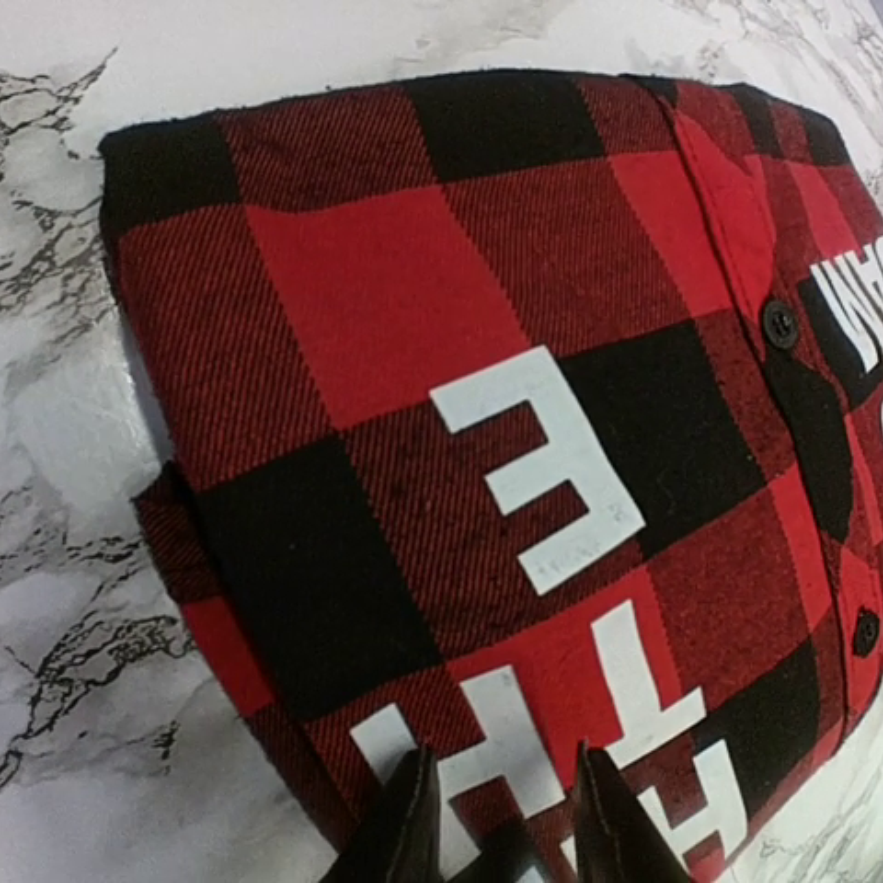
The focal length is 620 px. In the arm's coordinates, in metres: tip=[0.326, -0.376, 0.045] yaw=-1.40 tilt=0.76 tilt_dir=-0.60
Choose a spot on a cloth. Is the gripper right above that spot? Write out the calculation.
Cloth: at (539, 366)
Where the gripper would land: (503, 774)
Error right in the image ≈ 0.009 m
Error up in the image ≈ 0.069 m
Image right, in the arm's axes = (cos(yaw), sin(yaw)) = (cos(-1.40), sin(-1.40)) = (0.170, -0.985)
Image up, in the arm's axes = (-sin(yaw), cos(yaw)) = (0.985, 0.170)
Move = error right × image right + error up × image up = 0.009 × (0.170, -0.985) + 0.069 × (0.985, 0.170) = (0.069, 0.003) m
Goal = tip + move = (0.326, -0.376) + (0.069, 0.003) = (0.395, -0.373) m
Length of the move = √(0.069² + 0.003²) = 0.069 m
Lined up (within 0.02 m)? 0.069 ≥ 0.02, so no
